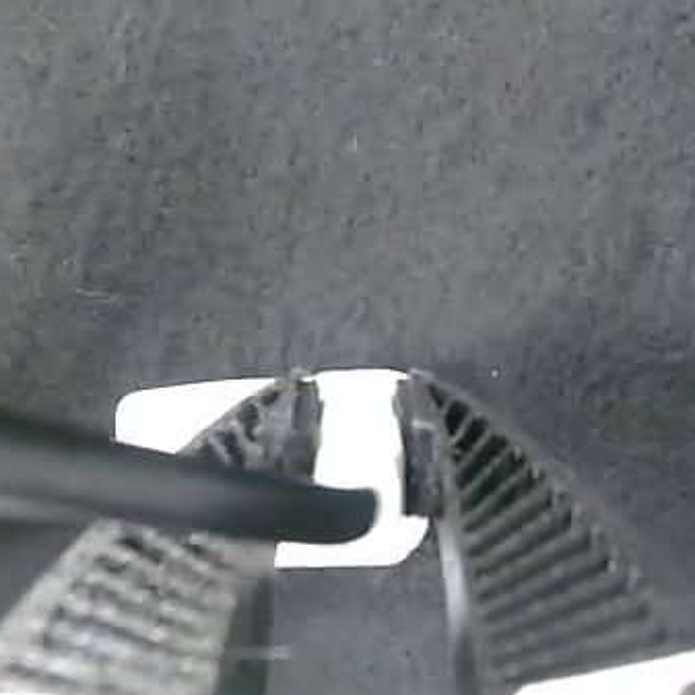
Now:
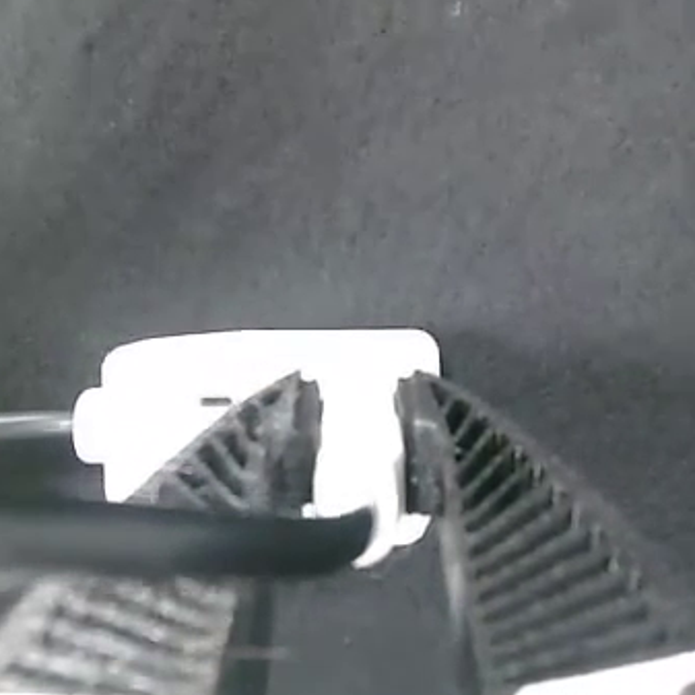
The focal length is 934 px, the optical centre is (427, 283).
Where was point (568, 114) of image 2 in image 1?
[468, 224]
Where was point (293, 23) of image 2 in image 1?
[220, 160]
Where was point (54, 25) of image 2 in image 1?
[9, 177]
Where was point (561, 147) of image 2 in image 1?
[465, 254]
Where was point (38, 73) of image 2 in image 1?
out of view
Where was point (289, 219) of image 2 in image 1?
[226, 337]
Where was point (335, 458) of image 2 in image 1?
moved
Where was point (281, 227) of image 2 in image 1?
[219, 345]
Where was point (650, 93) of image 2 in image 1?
[539, 201]
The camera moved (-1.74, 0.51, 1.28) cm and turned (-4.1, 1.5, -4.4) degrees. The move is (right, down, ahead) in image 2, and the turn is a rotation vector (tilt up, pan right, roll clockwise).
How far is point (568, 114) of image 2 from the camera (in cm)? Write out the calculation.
Same point in image 1: (468, 224)
Lens distortion: small
Corrected for the turn = (468, 224) rotated by (4.1, -1.5, 4.4) degrees = (451, 159)
Shift in x = 451 - 568 = -117 px
Pixels from centre = 451 - 427 = 24 px
Depth = (focal length × move right - pixels from centre × move ahead) / shift = (934 × (-1.74) - 24 × 1.28) / (-117) = (-1625.16 - 30.72) / (-117) = -1655.88 / (-117) = 14.2 cm
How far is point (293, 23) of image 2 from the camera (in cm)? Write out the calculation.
Same point in image 1: (220, 160)
Lens distortion: small
Corrected for the turn = (220, 160) rotated by (4.1, -1.5, 4.4) degrees = (204, 73)
Shift in x = 204 - 293 = -89 px
Pixels from centre = 204 - 427 = -223 px
Depth = (focal length × move right - pixels from centre × move ahead) / shift = (934 × (-1.74) - (-223) × 1.28) / (-89) = (-1625.16 - (-285.44)) / (-89) = -1339.72 / (-89) = 15.1 cm
